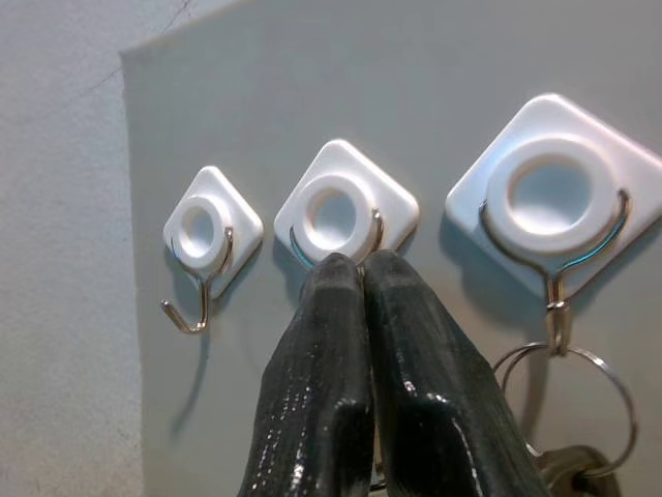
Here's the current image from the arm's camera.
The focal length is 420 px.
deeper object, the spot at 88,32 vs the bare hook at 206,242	The spot at 88,32
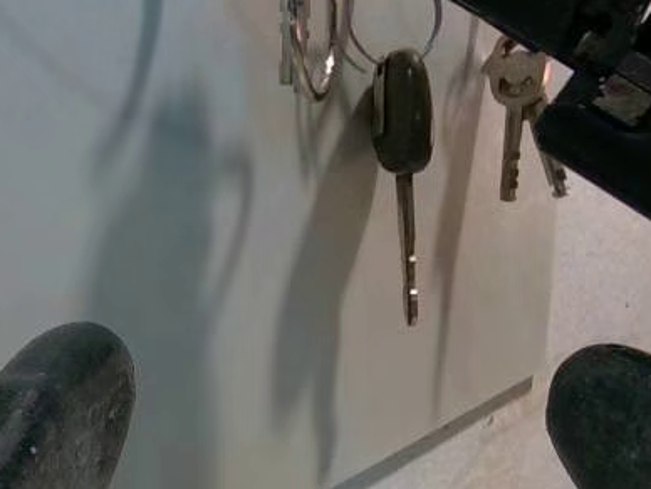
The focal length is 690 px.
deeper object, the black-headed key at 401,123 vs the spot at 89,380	The black-headed key at 401,123
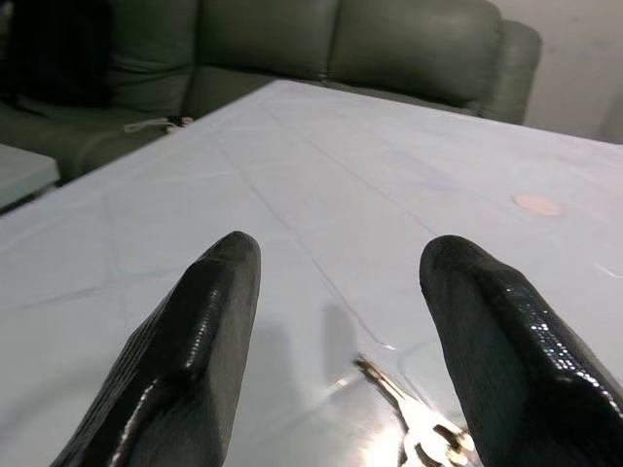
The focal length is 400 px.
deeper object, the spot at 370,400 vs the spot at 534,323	The spot at 370,400
